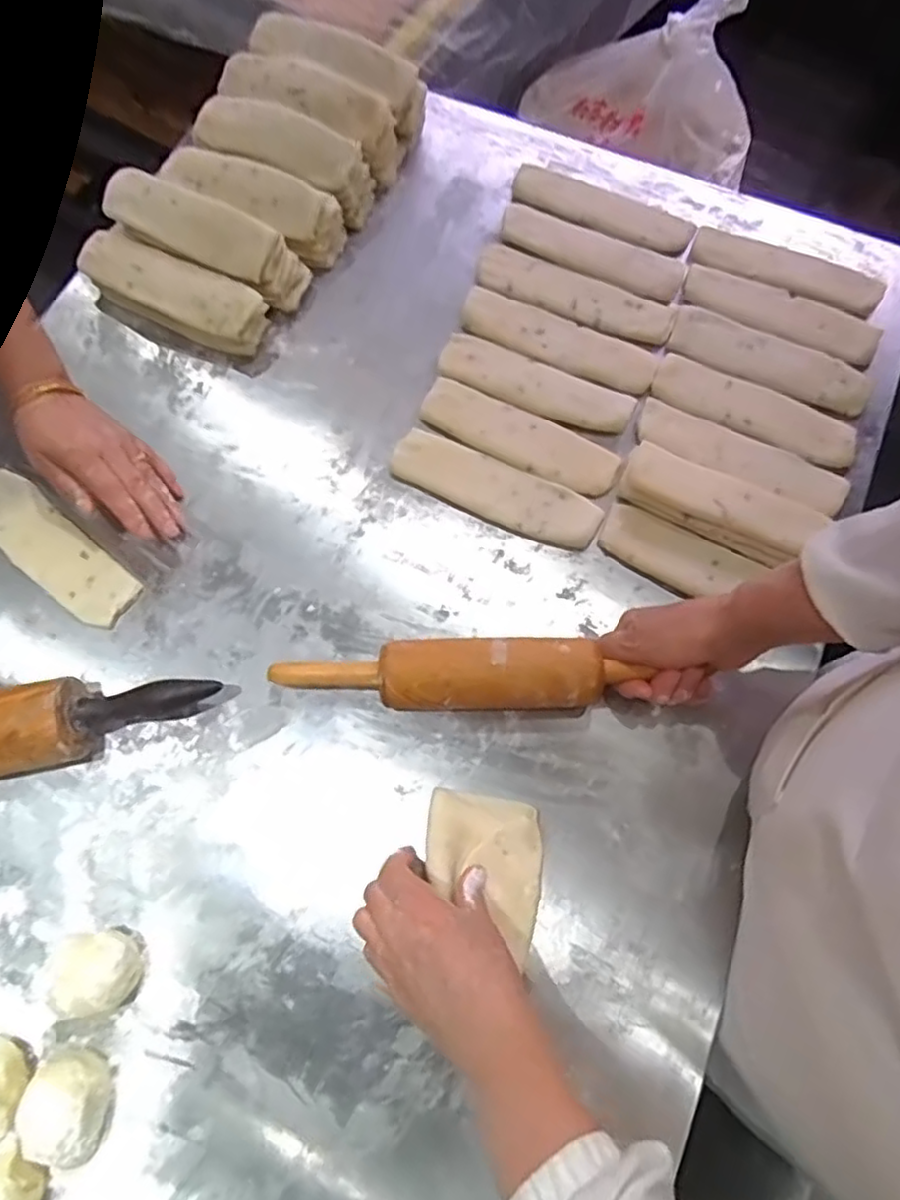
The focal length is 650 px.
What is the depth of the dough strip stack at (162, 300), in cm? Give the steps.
Edge pixels: (81, 251), (264, 334)
Real span: about 19.6 cm
Span in the image = sqrt((264 - 81)^2 + (334 - 251)^2) = 201 px
Distance from the camera = focal length * real span / span in the image = 650 * 19.6 / 201 = 63.4 cm
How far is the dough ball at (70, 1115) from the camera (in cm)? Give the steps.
Edge pixels: (65, 1047), (65, 1169)
Real span: about 8.0 cm
Span in the image = 1169 - 1047 = 122 px
Distance from the camera = focal length * real span / span in the image = 650 * 8.0 / 122 = 42.6 cm
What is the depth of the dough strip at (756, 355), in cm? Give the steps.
Edge pixels: (673, 325), (867, 398)
Real span: about 20.2 cm
Span in the image = sqrt((867 - 673)^2 + (398 - 325)^2) = 207 px
Distance from the camera = focal length * real span / span in the image = 650 * 20.2 / 207 = 63.4 cm
